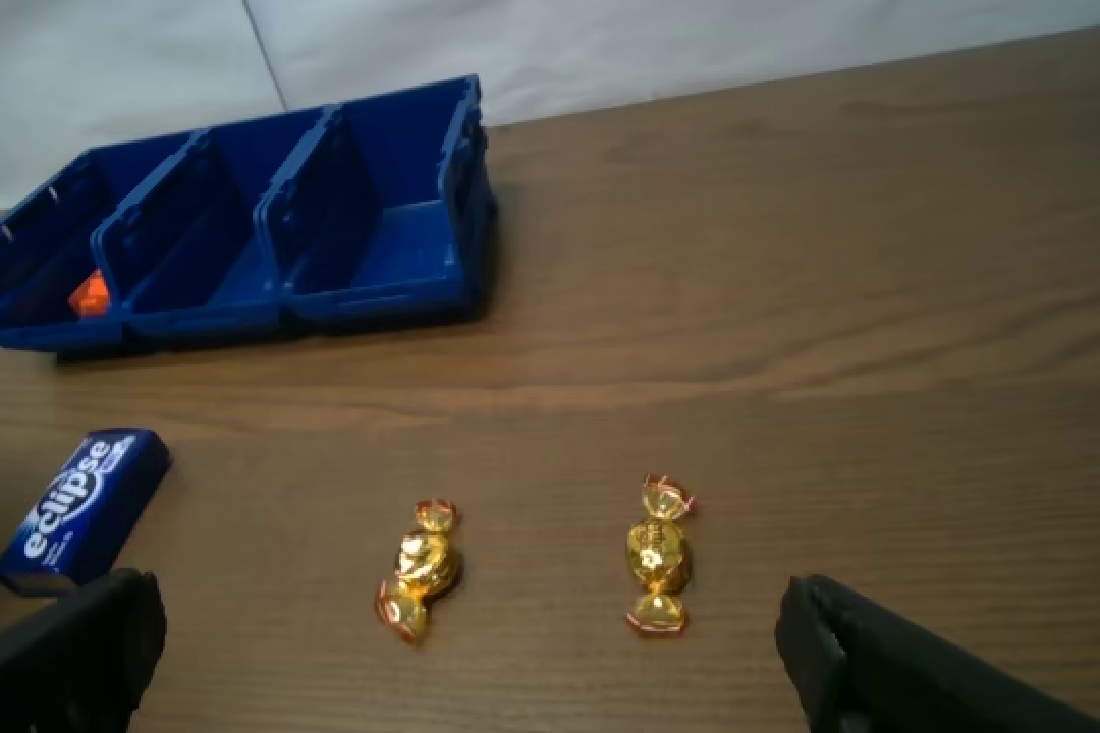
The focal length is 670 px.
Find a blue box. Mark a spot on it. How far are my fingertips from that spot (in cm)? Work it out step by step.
Where the fingertips would meet: pixel (479, 577), depth ≈ 9.9 cm
Blue box: pixel (70, 536), depth ≈ 27.4 cm
Forward = object depth − fingertip depth = 27.4 − 9.9 = 17.5 cm
Right of the fingertips ≈ -16.9 cm
Down from the fingertips ≈ 3.7 cm
Straight-line distance = √(forward² + right² + down²) = √(17.5² + (-16.9)² + 3.7²) = 24.6 cm
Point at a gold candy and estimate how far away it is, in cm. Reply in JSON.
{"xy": [428, 562], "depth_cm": 24.2}
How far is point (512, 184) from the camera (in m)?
0.48
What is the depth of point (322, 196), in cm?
39.5
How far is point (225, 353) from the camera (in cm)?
39.5
